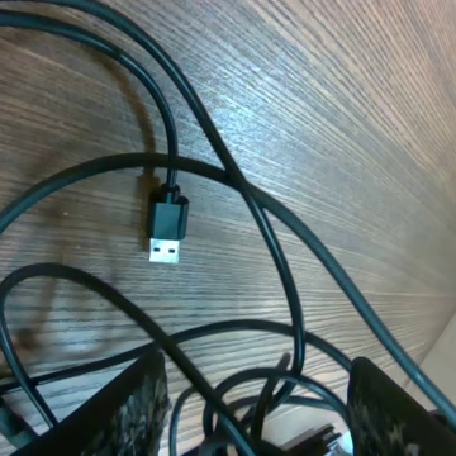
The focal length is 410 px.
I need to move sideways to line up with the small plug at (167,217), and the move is 1.4 inches left.
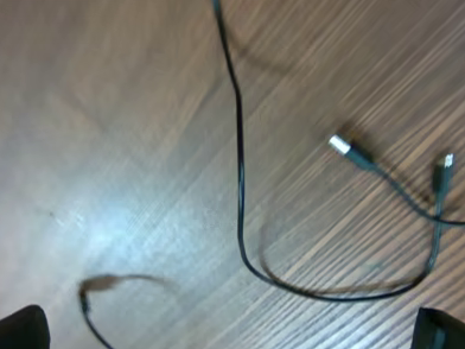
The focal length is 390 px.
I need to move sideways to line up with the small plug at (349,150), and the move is 2.7 inches right.
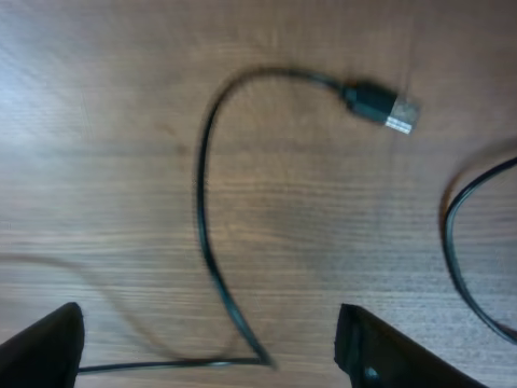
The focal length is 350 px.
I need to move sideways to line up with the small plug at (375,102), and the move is 2.8 inches right.
